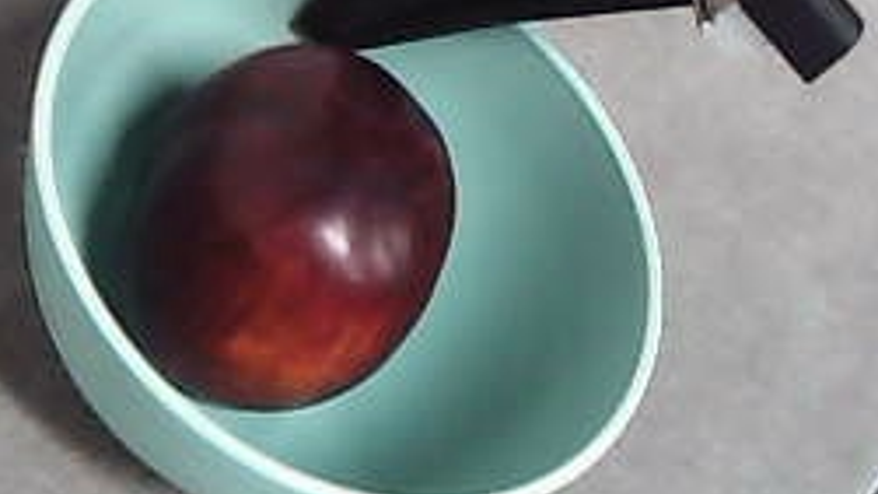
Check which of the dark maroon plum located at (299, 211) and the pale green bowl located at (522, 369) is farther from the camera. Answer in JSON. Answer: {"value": "pale green bowl"}
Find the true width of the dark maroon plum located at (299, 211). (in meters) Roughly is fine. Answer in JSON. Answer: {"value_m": 0.05}
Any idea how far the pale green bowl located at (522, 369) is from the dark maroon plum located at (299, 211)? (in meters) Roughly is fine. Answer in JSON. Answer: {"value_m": 0.06}
